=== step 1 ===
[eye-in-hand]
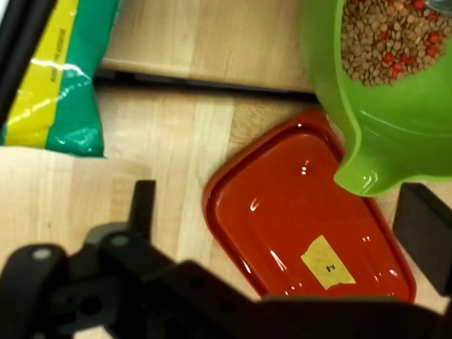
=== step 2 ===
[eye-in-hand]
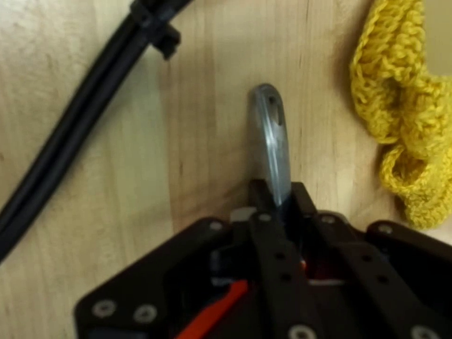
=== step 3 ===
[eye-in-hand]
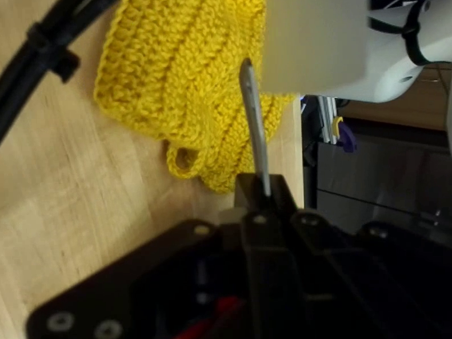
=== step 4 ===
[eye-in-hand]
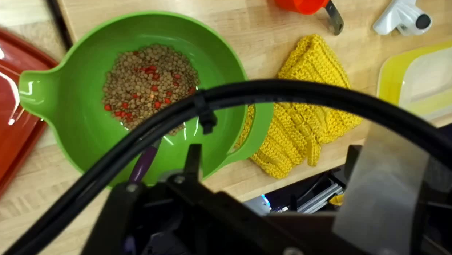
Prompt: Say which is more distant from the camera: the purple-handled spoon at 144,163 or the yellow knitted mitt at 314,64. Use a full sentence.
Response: Checking the purple-handled spoon at 144,163 against the yellow knitted mitt at 314,64, the farther from the camera turns out to be the yellow knitted mitt.

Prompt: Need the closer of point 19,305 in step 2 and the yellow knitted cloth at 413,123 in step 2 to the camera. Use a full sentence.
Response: Weighing point 19,305 in step 2 against the yellow knitted cloth at 413,123 in step 2 for camera distance, the nearer is point 19,305 in step 2.

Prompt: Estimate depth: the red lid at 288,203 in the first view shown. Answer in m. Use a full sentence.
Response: Along the camera's viewing axis, the red lid at 288,203 in the first view shown is 0.34 meters out.

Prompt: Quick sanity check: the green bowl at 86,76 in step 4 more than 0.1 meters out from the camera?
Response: yes

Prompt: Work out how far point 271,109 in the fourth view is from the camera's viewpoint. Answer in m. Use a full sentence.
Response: The range from the camera to point 271,109 in the fourth view is 0.31 meters.

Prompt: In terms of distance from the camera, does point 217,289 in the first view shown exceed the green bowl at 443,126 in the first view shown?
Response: no

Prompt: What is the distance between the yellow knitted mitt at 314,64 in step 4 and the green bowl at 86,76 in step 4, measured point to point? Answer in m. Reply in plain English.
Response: Straight-line distance, the yellow knitted mitt at 314,64 in step 4 to the green bowl at 86,76 in step 4: 0.29 meters.

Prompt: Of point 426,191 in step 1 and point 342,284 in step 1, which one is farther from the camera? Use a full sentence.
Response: Measured from the camera, the farther of point 342,284 in step 1 and point 426,191 in step 1 is point 342,284 in step 1.

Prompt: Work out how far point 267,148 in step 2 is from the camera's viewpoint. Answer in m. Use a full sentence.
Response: The camera depth at point 267,148 in step 2 is 0.15 meters.

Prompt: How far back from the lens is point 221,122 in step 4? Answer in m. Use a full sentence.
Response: The distance between the camera and point 221,122 in step 4 comes out to 0.34 meters.

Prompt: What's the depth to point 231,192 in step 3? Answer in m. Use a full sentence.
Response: Point 231,192 in step 3 sits 0.37 meters from the camera.

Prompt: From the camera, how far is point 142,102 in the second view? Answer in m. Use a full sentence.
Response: The distance between the lens and point 142,102 in the second view is 0.13 meters.

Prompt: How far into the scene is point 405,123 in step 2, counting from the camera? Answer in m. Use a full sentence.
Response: Relative to the camera, point 405,123 in step 2 sits at a depth of 0.20 meters.

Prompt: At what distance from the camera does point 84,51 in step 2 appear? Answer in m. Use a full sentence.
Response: The depth of point 84,51 in step 2 is 0.12 meters.

